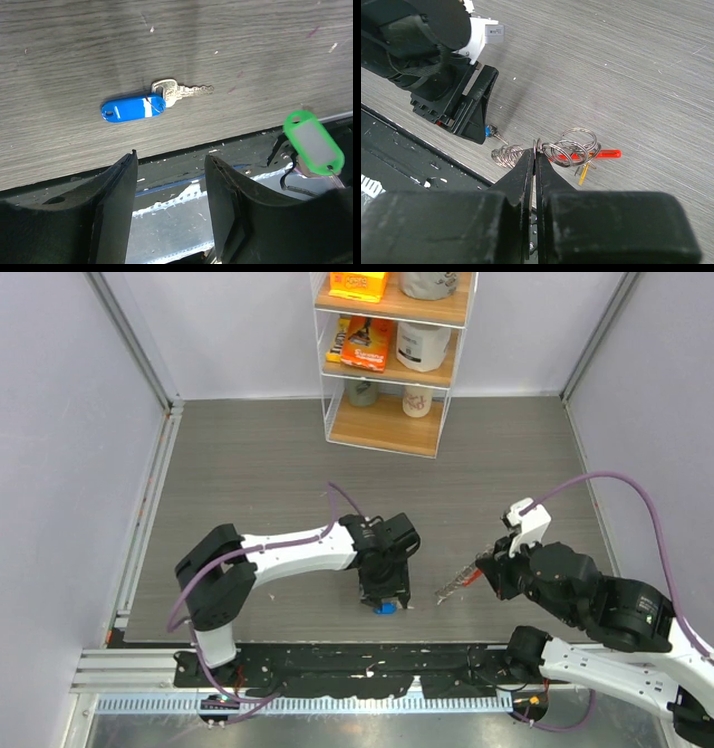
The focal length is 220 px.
(1) The surface at (670,71): less than 20 cm from camera? Return a boolean.
Solution: false
(2) How far is the surface at (615,176) from me, looking through this camera?
Solution: Seen from the camera, the surface at (615,176) lies at a depth of 36.4 cm.
(3) Which has more distance from the camera: the surface at (507,39) or the surface at (667,119)?
Solution: Of the surface at (667,119) and the surface at (507,39), the more distant from the viewpoint is the surface at (507,39).
(4) Compute the depth of the surface at (700,18) in camera coordinates.
Solution: The depth of the surface at (700,18) is 39.3 cm.
(5) Now find how far the surface at (615,176) is from the surface at (507,39).
Solution: The real-world distance between the surface at (507,39) and the surface at (615,176) is approximately 33.0 cm.
